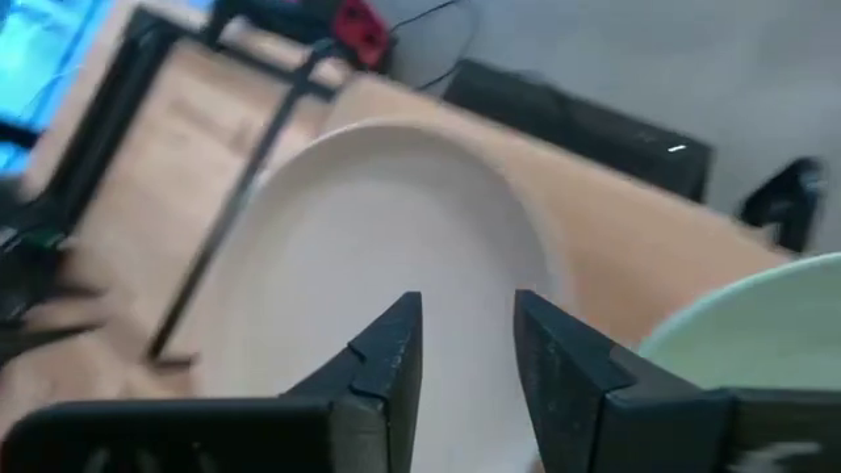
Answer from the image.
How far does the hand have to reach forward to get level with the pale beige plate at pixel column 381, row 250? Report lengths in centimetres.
Something like 10.6 centimetres.
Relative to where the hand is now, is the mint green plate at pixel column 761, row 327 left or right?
My answer: right.
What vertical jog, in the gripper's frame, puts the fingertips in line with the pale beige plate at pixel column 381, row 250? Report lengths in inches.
Shift 1.0 inches down.
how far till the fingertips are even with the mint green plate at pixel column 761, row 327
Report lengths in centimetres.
2.6 centimetres ahead.
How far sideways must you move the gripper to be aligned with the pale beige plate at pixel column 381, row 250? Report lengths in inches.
Looks like 1.4 inches left.
